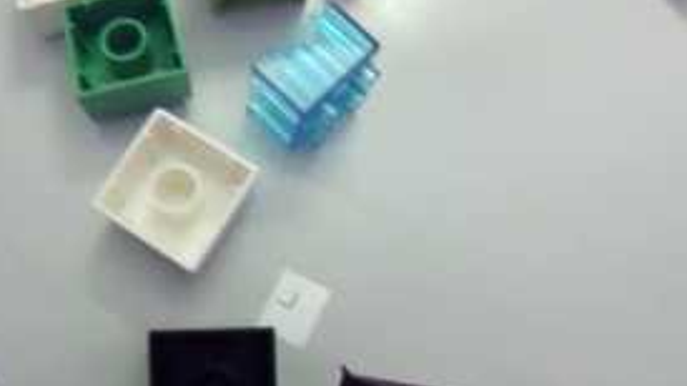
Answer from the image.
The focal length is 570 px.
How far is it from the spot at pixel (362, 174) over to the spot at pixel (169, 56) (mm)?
67 millimetres
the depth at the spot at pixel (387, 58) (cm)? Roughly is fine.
18 centimetres
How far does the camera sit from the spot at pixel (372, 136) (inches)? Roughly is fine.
7 inches
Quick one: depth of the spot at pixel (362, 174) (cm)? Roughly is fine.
17 centimetres
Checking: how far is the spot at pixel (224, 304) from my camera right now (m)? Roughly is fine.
0.16 metres
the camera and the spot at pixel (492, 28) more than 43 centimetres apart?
nope
